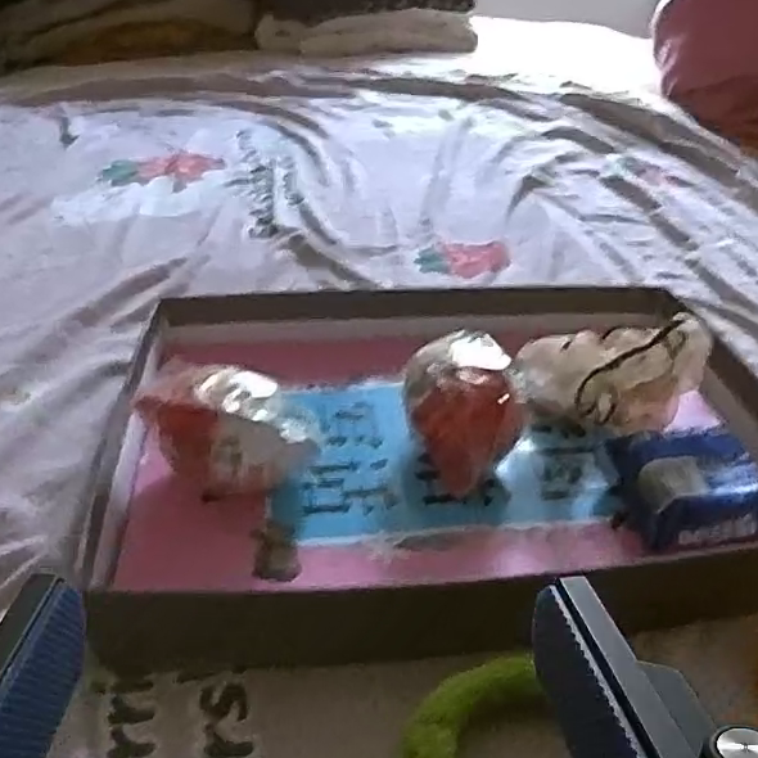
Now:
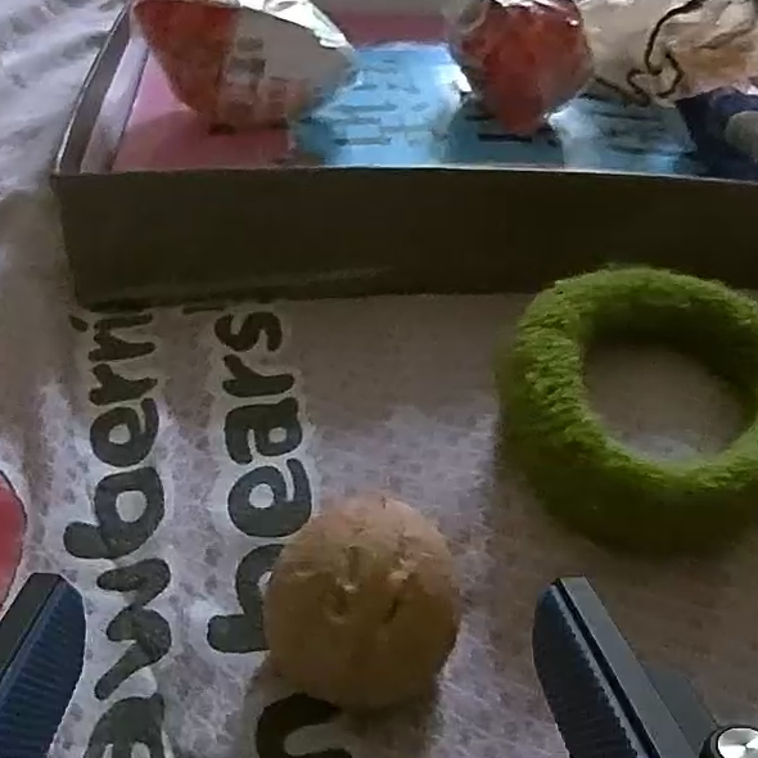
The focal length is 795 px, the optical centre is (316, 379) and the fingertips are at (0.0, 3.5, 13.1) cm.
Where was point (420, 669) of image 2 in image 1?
out of view
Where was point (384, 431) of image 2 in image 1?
out of view
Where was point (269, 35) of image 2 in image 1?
[244, 433]
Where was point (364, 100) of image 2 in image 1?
[332, 458]
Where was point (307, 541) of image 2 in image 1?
out of view
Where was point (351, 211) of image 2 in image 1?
[301, 616]
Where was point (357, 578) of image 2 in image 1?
out of view
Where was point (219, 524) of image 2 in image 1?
out of view
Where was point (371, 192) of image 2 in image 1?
[316, 606]
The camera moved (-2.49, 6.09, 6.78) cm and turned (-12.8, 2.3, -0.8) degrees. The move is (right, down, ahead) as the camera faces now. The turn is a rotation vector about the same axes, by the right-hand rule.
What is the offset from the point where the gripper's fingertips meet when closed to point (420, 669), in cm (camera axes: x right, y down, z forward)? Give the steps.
In image 1: out of view, so can't triangulate
Depth ≈ 11.9 cm
Right of the camera ≈ 1.6 cm
Down from the camera ≈ 4.6 cm
From the fingertips = (right, down, depth) - fingertips = (1.6, 4.6, 11.9) - (0.0, 3.5, 13.1) = (1.6, 1.1, -1.2) cm
Between the fingers? yes
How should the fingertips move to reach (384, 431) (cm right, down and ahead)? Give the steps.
In image 1: out of view, so can't triangulate
Depth ≈ 16.7 cm
Right of the camera = (x - centre x) * depth / focal length = (384 - 316) * 16.7 / 795 = 1.4 cm
Down from the camera = (y - centre y) * depth / focal length = (431 - 379) * 16.7 / 795 = 1.1 cm
From the fingertips = (right, down, depth) - fingertips = (1.4, 1.1, 16.7) - (0.0, 3.5, 13.1) = (1.4, -2.4, 3.6) cm
Between the fingers? no
